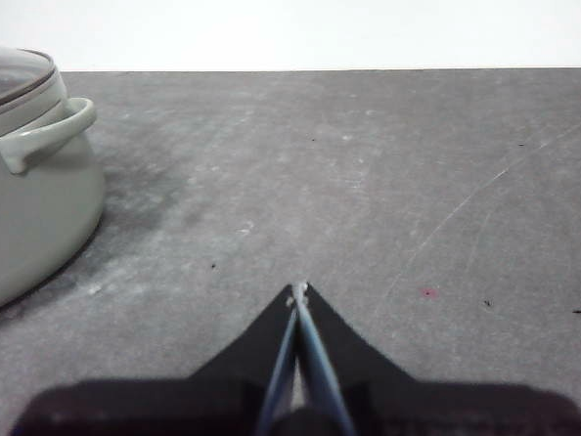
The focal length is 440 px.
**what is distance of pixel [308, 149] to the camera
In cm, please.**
about 49.9 centimetres

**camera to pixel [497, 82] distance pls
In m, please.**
about 0.631 metres

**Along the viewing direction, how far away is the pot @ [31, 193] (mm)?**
about 294 millimetres

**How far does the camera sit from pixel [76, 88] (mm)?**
about 777 millimetres

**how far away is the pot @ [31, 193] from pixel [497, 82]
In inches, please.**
about 23.8 inches

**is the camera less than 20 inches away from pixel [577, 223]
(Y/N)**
Y

